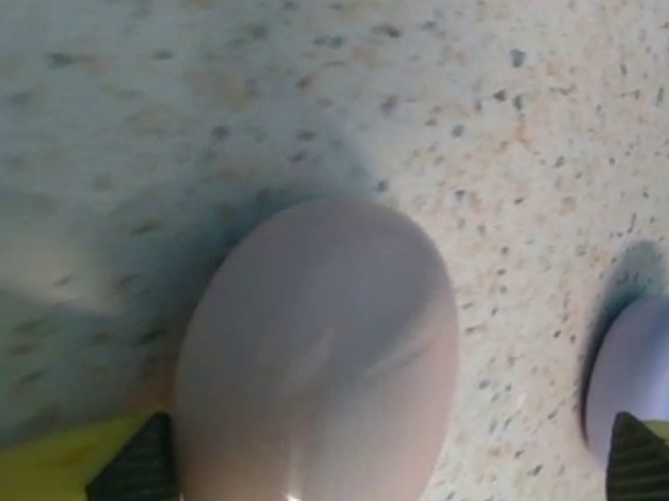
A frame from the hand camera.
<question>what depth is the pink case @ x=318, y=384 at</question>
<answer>8.9 centimeters.</answer>
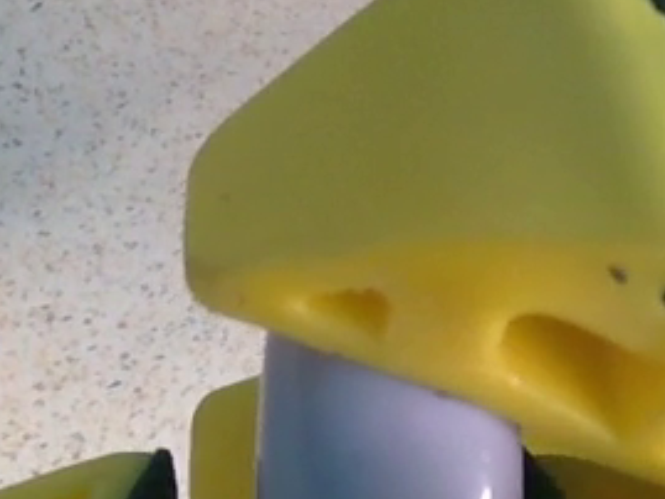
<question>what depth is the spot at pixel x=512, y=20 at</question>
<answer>6.1 centimeters.</answer>
